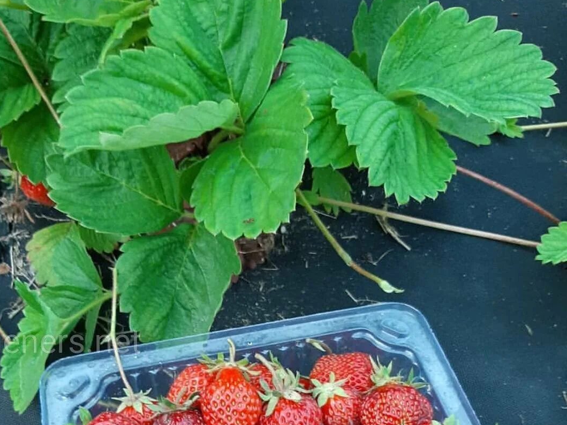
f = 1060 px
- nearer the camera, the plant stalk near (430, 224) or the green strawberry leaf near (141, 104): green strawberry leaf
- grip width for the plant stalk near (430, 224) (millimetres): 2
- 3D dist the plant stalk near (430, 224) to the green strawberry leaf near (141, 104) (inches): 7.7
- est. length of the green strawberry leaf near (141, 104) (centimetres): 6.5
